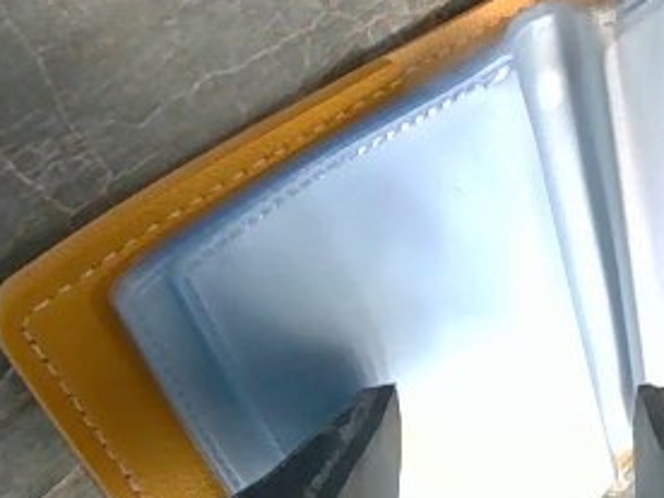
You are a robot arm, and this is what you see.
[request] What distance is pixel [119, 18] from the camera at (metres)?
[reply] About 0.119 m.
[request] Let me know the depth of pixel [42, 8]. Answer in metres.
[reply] About 0.114 m.
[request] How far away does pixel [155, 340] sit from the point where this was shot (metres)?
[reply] About 0.130 m.
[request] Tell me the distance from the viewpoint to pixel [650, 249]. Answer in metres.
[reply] About 0.169 m.
